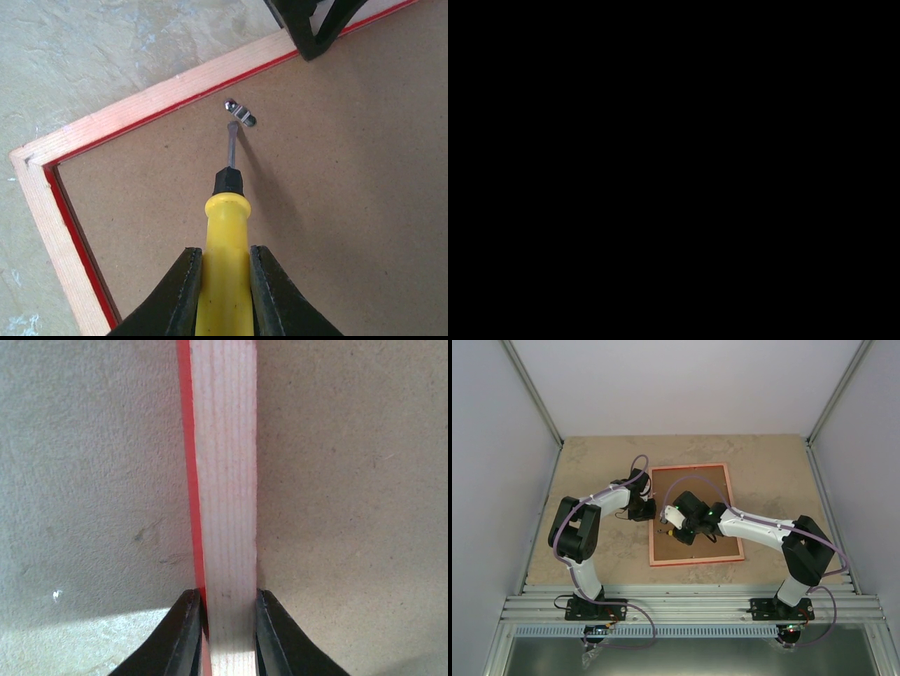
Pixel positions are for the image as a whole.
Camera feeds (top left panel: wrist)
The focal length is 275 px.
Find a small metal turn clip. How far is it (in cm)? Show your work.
Location: (241, 113)
Edges: (226, 100), (255, 124)
Size in the image = √((255 - 226)² + (124 - 100)²) = 38 px
Physical size ≈ 2.3 cm
Depth = focal length · physical size / size in the image = 275 · 2.3 / 38 = 16.6 cm
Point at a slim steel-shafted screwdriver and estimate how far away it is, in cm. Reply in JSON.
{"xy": [225, 217], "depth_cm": 10.2}
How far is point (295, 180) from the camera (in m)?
0.17
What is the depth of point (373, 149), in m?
0.17
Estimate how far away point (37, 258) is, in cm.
17.0
